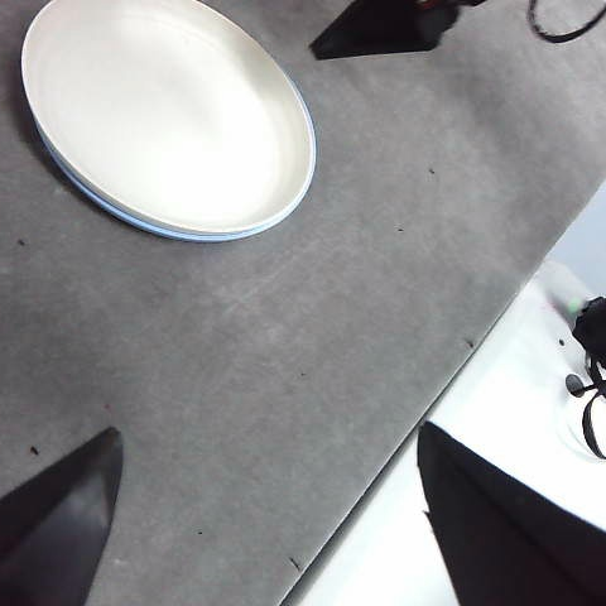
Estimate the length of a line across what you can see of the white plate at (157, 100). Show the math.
True size ≈ 19.5 cm
Edges: (35, 118), (309, 118)
Size in pixels = 309 - 35 = 274 px
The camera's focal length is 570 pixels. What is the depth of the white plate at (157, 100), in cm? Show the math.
Distance from the camera = focal length · true size / size in pixels = 570 · 19.5 / 274 = 40.6 cm
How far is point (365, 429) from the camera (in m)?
0.385
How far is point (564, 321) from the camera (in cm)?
50.8
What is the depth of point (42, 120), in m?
0.354
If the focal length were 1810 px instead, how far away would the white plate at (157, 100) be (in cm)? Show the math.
Distance from the camera = focal length · true size / size in pixels = 1810 · 19.5 / 274 = 128.8 cm
